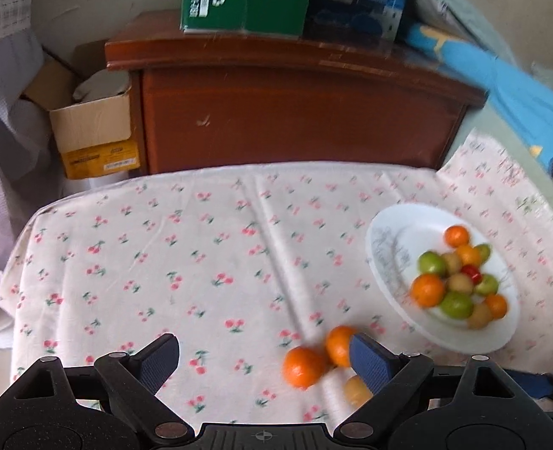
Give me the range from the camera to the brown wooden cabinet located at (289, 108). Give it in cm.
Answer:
about 33.9 centimetres
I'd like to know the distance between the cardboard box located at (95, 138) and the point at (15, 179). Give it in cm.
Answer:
about 13.9 centimetres
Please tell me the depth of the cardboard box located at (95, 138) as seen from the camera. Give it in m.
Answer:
about 0.402 metres
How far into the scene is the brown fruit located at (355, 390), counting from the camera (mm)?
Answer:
about 194 millimetres
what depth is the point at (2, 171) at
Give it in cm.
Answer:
about 30.9 centimetres
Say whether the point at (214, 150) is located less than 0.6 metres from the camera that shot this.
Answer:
yes
